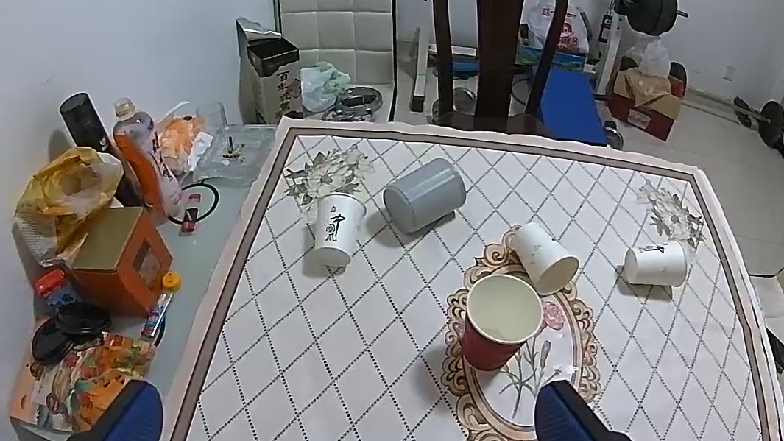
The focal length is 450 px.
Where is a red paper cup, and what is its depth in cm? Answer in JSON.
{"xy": [495, 326], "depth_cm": 47.7}
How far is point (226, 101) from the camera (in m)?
1.200
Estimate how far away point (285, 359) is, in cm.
57.7
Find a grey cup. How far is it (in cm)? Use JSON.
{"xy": [425, 195], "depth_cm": 64.7}
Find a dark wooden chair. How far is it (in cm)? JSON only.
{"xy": [498, 39], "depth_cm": 122.7}
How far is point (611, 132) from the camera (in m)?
1.827
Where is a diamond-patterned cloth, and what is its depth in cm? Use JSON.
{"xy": [344, 378], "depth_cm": 55.6}
